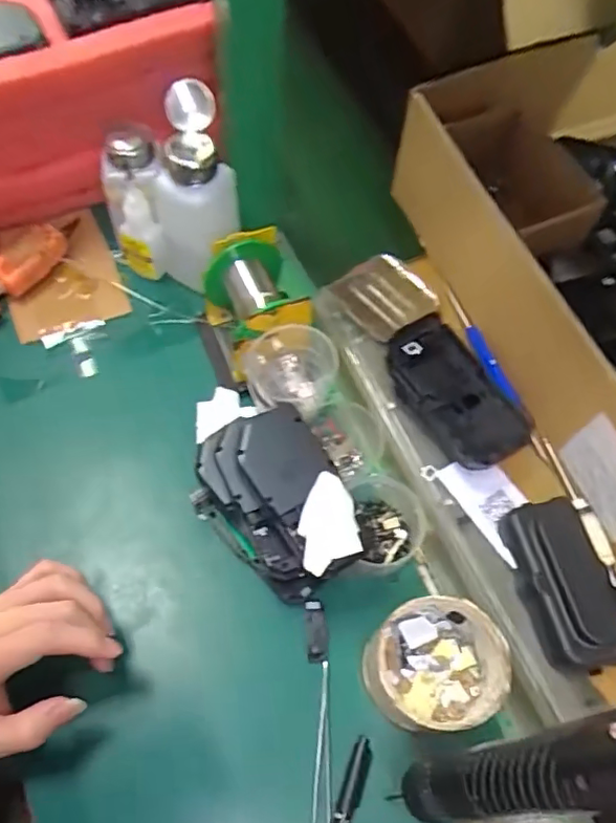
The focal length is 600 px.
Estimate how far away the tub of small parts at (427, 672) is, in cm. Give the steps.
Endpoints: (361, 664), (512, 664)
True span ≈ 10.0 cm
Span in pixels = 512 − 361 = 151 px
Depth = focal length × true span / span in pixels = 600 × 10.0 / 151 = 39.7 cm
